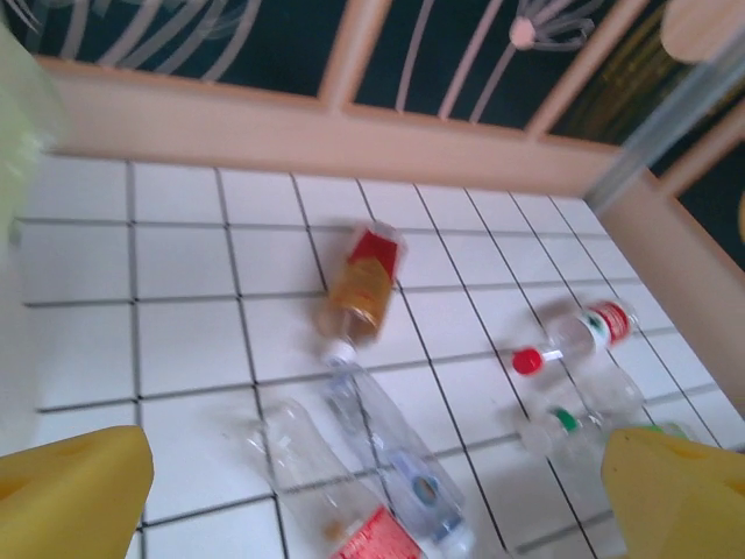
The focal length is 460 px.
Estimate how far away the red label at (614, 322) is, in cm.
59.8
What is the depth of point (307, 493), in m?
0.392
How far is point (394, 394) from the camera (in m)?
0.483
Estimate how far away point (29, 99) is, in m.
0.176
